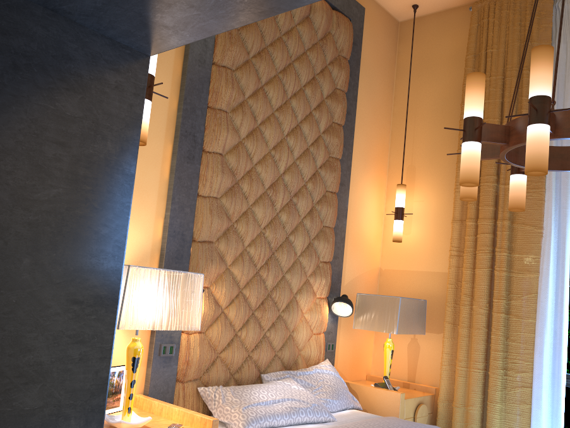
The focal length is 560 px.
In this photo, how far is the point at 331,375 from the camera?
4248 mm

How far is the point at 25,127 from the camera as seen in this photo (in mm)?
1573

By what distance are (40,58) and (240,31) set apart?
2.45 metres

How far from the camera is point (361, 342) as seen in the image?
5.13 metres

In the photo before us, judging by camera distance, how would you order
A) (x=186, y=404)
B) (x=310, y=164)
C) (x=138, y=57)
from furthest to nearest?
(x=310, y=164)
(x=186, y=404)
(x=138, y=57)

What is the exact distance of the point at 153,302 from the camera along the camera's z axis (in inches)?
106

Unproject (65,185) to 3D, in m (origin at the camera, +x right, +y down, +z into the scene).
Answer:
(-0.65, -0.08, 1.66)

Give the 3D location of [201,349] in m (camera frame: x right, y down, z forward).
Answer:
(-0.53, 0.86, 3.53)

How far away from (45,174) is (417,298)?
4.05 metres

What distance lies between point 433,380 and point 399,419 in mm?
1155

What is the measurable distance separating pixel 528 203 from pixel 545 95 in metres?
2.36

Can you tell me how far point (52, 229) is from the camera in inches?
63.9

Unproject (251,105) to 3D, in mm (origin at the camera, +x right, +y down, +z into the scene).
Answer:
(-234, -760, 3960)

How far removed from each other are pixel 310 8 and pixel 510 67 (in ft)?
5.71

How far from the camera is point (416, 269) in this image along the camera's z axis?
514cm

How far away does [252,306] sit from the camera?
12.9 ft

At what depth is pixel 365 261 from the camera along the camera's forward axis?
5.19 meters

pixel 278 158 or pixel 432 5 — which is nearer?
pixel 278 158

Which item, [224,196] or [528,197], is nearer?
[224,196]

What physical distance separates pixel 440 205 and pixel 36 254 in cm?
410

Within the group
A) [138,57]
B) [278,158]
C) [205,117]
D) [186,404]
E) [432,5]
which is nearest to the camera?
[138,57]

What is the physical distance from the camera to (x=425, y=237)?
5.14 metres
